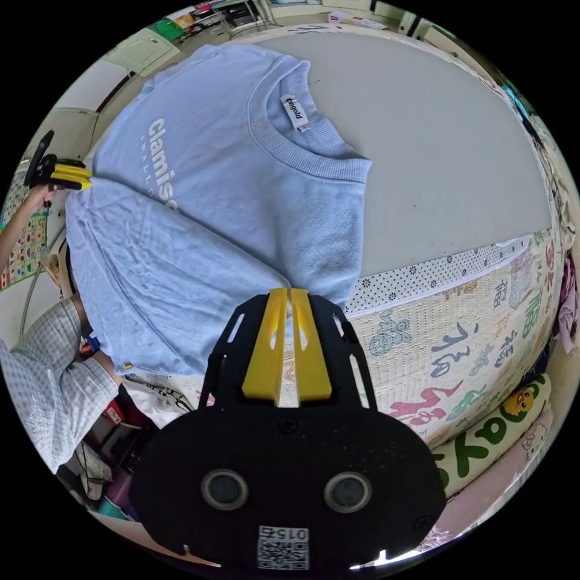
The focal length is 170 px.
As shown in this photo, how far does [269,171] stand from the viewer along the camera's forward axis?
0.191 m

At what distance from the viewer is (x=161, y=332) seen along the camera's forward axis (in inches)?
11.72

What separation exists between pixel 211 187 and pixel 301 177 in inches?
5.05

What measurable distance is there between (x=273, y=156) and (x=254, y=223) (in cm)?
9.8

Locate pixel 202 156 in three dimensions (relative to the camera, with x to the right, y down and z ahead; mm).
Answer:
(-134, -209, 186)

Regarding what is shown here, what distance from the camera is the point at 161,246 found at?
0.761ft

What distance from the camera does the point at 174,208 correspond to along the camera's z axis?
8.34 inches

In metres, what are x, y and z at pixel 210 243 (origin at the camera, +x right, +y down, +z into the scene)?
(-0.115, -0.072, 0.221)

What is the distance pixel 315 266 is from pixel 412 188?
19.2 cm

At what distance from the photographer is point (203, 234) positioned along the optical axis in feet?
0.715

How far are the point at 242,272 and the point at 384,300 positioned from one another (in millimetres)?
215

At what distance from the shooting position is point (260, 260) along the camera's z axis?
0.232 meters

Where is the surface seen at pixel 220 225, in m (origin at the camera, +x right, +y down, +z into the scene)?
(-0.098, -0.096, 0.214)

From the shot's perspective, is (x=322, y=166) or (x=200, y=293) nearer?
(x=322, y=166)

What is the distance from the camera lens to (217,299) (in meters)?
0.254

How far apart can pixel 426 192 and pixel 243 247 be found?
288 mm

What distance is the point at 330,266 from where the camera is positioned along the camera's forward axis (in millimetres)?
230

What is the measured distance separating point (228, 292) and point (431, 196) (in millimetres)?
348

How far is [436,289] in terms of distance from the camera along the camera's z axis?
0.219 meters
